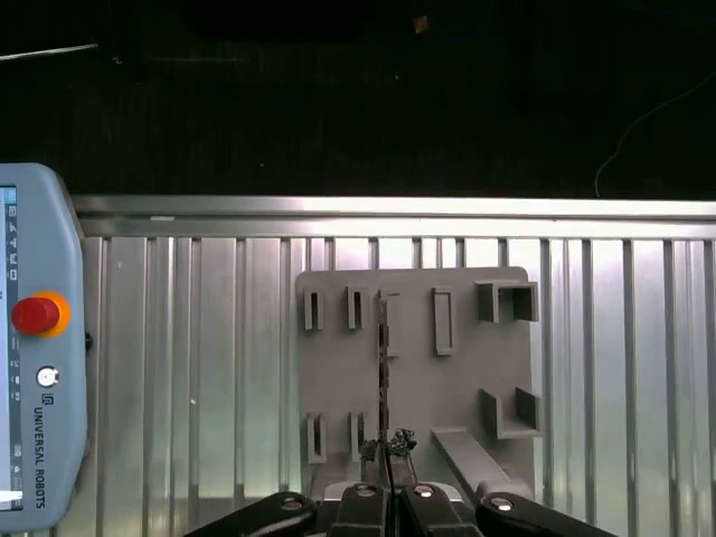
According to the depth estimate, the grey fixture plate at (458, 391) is 15.4 inches from the camera.
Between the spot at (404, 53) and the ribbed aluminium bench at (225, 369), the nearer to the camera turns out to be the ribbed aluminium bench at (225, 369).
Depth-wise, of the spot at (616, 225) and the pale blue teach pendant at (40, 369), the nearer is the pale blue teach pendant at (40, 369).
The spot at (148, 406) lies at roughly 15.3 inches from the camera.
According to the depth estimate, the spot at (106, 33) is 43.4 inches from the camera.
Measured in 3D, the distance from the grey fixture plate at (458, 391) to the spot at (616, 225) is 8.5 inches.
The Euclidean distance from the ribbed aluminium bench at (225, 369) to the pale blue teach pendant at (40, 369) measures 5.6 inches.
